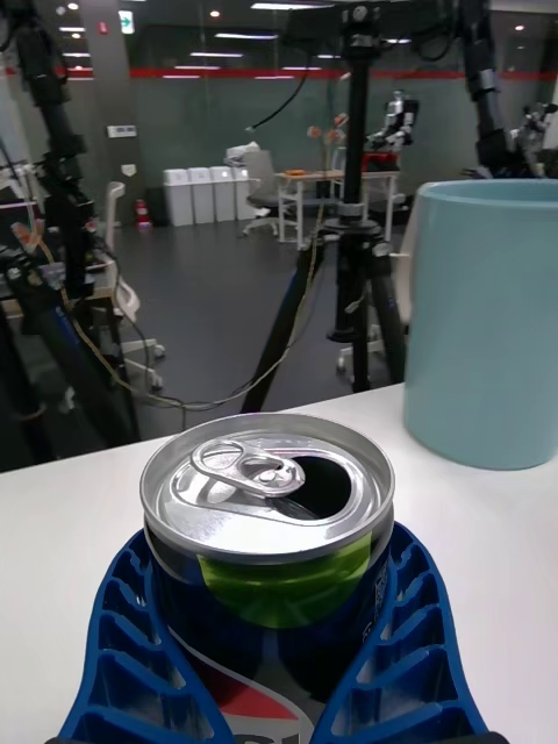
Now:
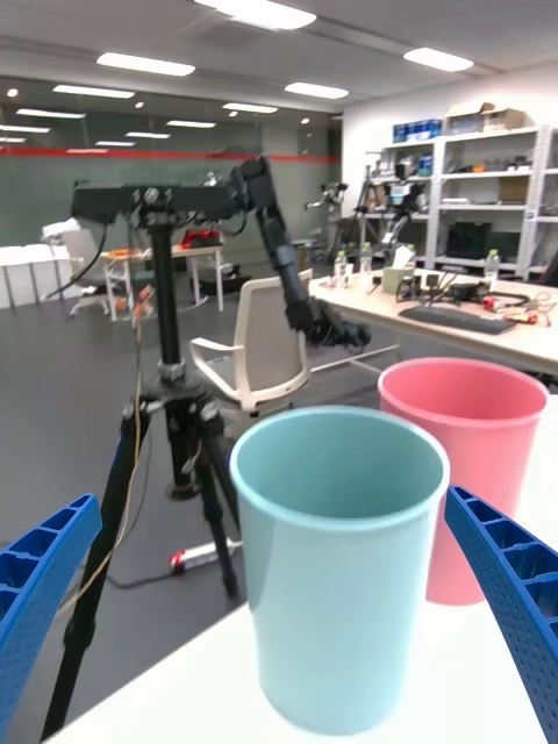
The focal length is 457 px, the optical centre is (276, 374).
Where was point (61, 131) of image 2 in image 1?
[253, 55]
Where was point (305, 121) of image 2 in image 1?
[519, 28]
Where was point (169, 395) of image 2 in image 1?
[345, 230]
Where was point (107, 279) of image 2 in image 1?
[280, 201]
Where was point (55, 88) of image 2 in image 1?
[253, 5]
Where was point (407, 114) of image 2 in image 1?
out of view
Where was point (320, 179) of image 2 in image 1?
[525, 101]
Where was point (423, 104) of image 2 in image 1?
out of view
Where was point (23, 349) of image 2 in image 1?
[201, 259]
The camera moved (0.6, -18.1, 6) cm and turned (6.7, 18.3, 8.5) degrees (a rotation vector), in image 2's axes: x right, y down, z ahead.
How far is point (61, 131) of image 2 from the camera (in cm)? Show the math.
In image 1: (253, 55)
Lens distortion: small
With the camera's turn undone = (253, 55) rotated by (-6.7, -18.3, -8.5) degrees = (61, 124)
Parallax in y = 124 - 131 = -7 px, too small to triangulate
Depth ~ 596.0 cm
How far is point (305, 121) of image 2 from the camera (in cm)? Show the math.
In image 1: (519, 28)
Lens distortion: small
With the camera's turn undone = (519, 28) rotated by (-6.7, -18.3, -8.5) degrees = (304, 114)
Parallax in y = 114 - 121 = -7 px, too small to triangulate
Depth ~ 765.0 cm
